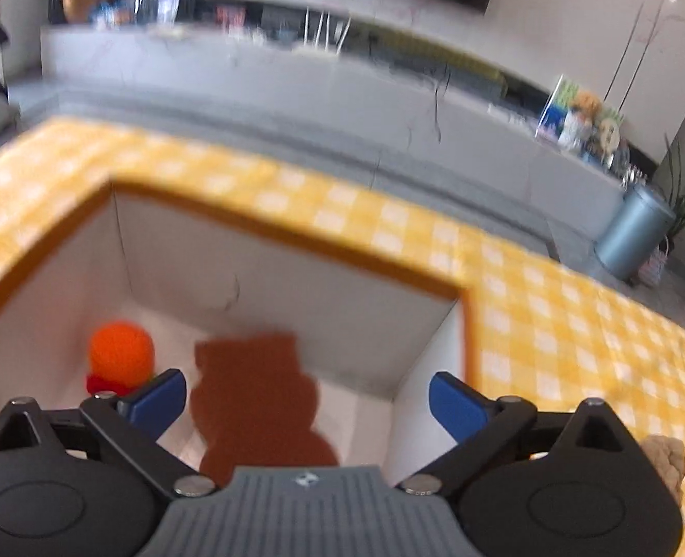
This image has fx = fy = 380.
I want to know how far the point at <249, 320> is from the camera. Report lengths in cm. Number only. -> 23.4
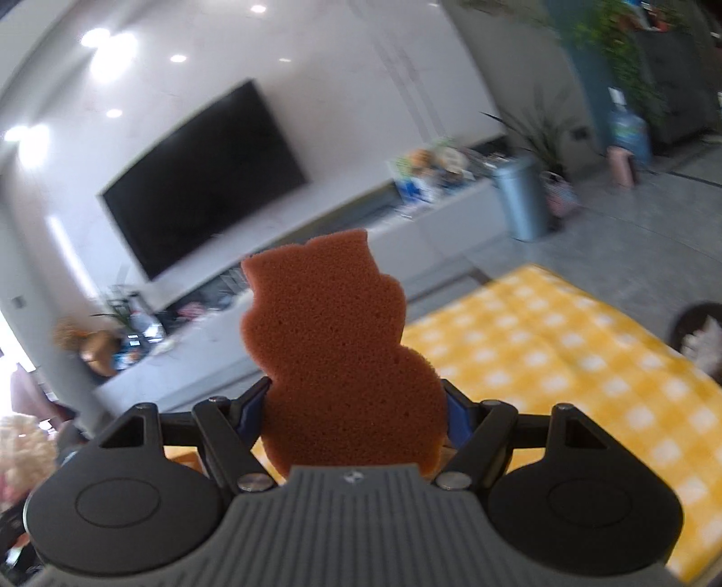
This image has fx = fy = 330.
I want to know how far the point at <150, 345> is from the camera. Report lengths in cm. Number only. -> 189.7
